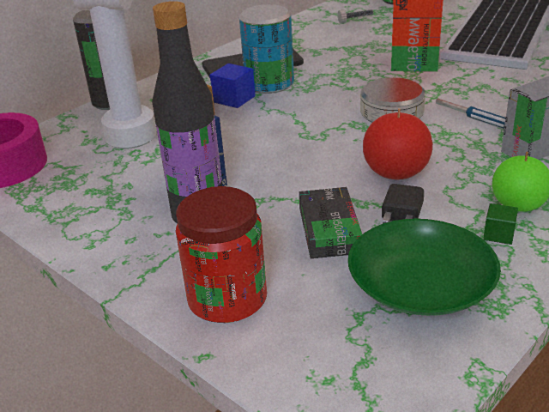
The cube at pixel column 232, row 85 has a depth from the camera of 97 cm.
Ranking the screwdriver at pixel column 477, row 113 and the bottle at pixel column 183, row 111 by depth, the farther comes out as the screwdriver.
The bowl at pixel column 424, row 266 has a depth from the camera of 67 cm.
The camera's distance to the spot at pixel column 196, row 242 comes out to 58 cm.
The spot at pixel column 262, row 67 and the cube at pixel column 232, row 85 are 6 cm apart.
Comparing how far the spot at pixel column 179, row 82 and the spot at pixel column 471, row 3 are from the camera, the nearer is the spot at pixel column 179, row 82.
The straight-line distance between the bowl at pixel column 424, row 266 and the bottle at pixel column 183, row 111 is 28 cm.
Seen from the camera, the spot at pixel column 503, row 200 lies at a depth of 73 cm.
